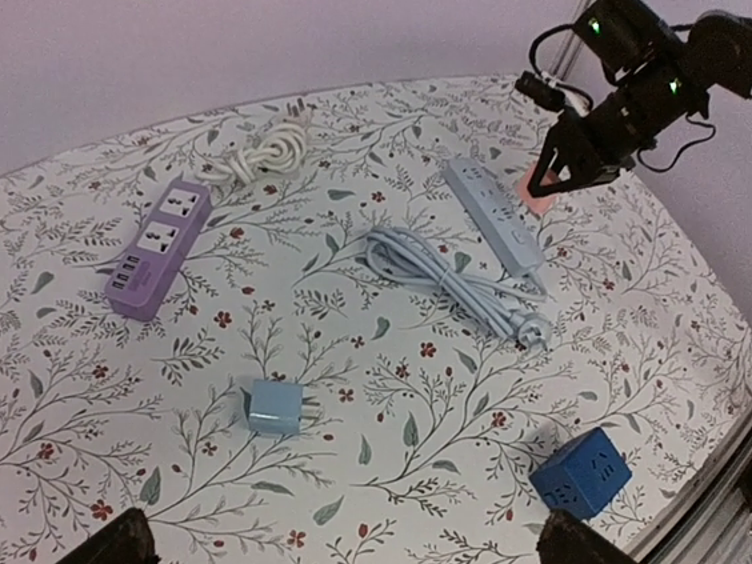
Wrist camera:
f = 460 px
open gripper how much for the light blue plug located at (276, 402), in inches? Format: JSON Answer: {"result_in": 1.6}
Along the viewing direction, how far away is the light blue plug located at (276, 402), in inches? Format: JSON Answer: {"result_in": 14.2}
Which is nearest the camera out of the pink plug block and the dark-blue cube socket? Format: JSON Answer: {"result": "dark-blue cube socket"}
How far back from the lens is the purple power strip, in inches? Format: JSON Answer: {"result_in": 15.5}
